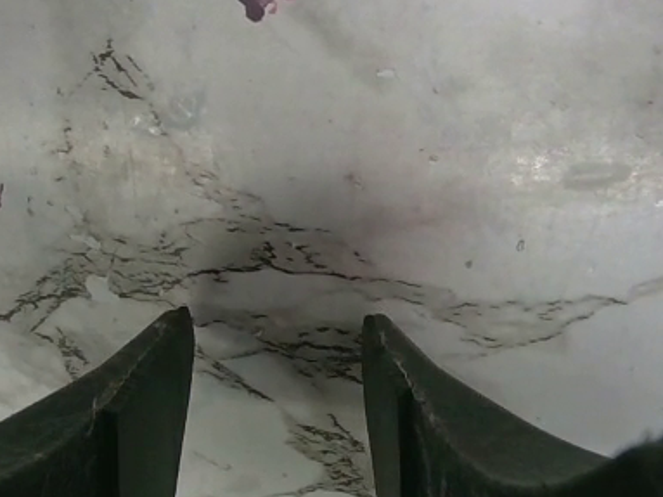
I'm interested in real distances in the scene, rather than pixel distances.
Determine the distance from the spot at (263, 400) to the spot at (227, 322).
Around 0.9 inches.

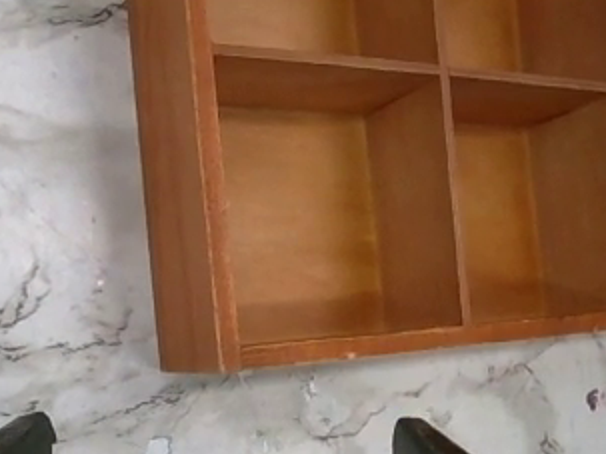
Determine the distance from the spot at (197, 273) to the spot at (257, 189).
Around 2.5 inches.

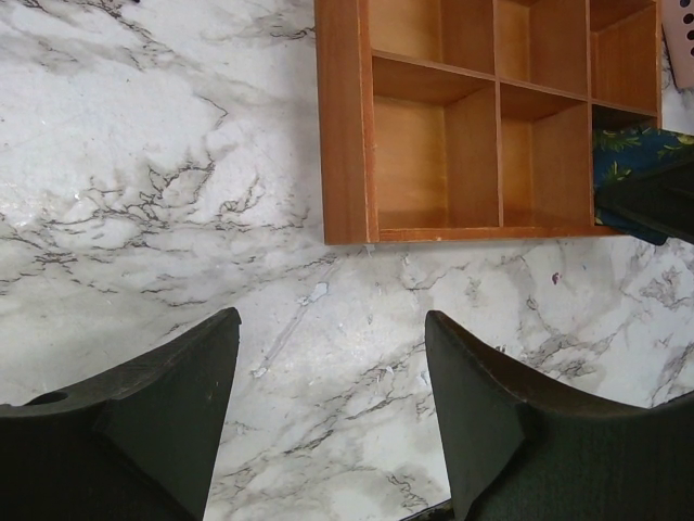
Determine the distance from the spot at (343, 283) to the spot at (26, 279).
Around 5.9 inches.

